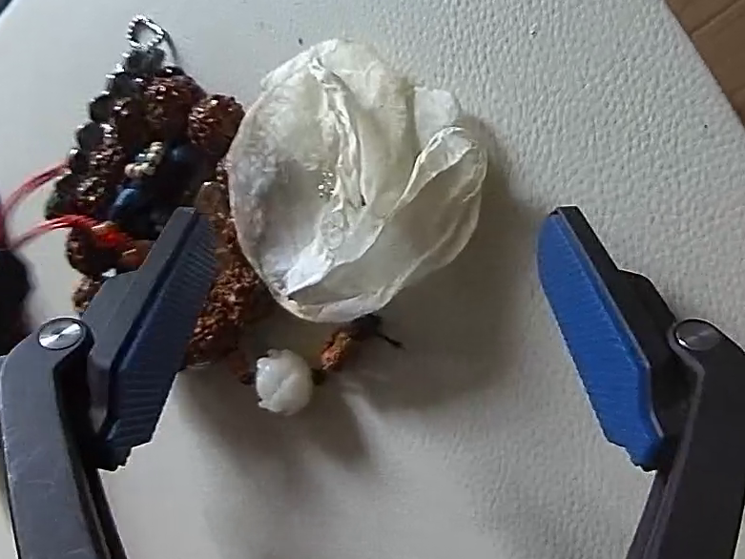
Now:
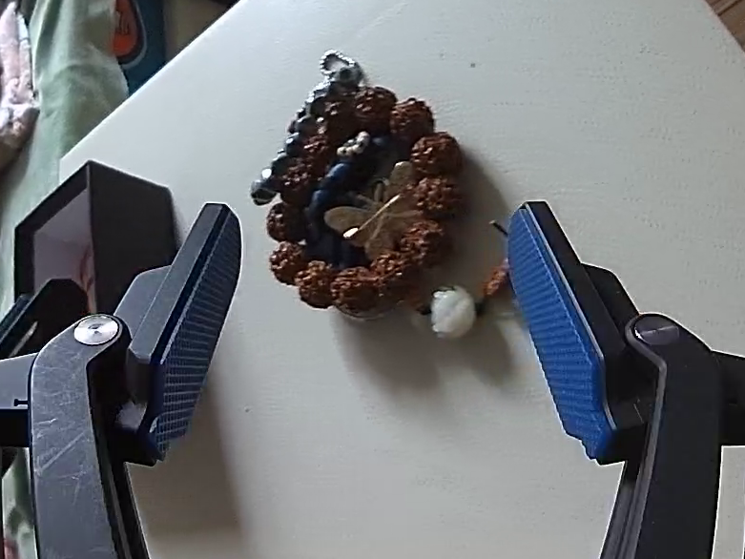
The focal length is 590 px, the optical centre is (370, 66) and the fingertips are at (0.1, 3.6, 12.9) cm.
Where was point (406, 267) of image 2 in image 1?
[219, 327]
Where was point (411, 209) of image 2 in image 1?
[220, 247]
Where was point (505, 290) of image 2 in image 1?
[351, 356]
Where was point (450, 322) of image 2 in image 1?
[279, 400]
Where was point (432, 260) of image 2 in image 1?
[252, 317]
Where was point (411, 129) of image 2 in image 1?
[212, 139]
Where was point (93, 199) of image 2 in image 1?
out of view
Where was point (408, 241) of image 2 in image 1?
[219, 295]
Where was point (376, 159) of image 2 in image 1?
[177, 177]
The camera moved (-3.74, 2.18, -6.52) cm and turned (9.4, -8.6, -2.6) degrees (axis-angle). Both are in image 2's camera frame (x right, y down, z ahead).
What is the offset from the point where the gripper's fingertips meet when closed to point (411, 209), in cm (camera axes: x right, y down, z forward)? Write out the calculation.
Match in image 1: (220, 247)
Lens distortion: small
With the camera's turn undone = (220, 247) rotated by (-9.4, 8.6, 2.6) degrees = (294, 347)
Disparity in y = 347 - 209 = 138 px
Pixels from centre = 347 - 66 = 281 px
Depth = (focal length × move down - pixels from centre × move ahead) / disparity = (590 × 2.18 - 281 × (-6.52)) / 138 = (1286.2 - (-1832.12)) / 138 = 3118.32 / 138 = 22.6 cm
Right of the camera = (x - centre x) × depth / focal length = (411 - 370) × 22.6 / 590 = 1.6 cm
Down from the camera = (y - centre y) × depth / focal length = (209 - 66) × 22.6 / 590 = 5.5 cm
Offset = (right, down, depth) - fingertips = (1.6, 5.5, 22.6) - (0.1, 3.6, 12.9) = (1.5, 1.9, 9.7) cm
Between the fingers? no
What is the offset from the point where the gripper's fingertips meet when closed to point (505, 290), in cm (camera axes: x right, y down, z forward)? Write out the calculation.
Match in image 1: (351, 356)
Lens distortion: significant, but it mostly cancels in the depth
With the camera's turn undone = (351, 356) rotated by (-9.4, 8.6, 2.6) degrees = (426, 491)
Disparity in y = 491 - 290 = 201 px
Pixels from centre = 491 - 66 = 425 px
Depth = (focal length × move down - pixels from centre × move ahead) / disparity = (590 × 2.18 - 425 × (-6.52)) / 201 = (1286.2 - (-2771)) / 201 = 4057.2 / 201 = 20.2 cm
Right of the camera ≈ 5.0 cm
Down from the camera ≈ 8.2 cm
Offset = (right, down, depth) - fingertips = (5.0, 8.2, 20.2) - (0.1, 3.6, 12.9) = (4.9, 4.6, 7.3) cm
Between the fingers? no
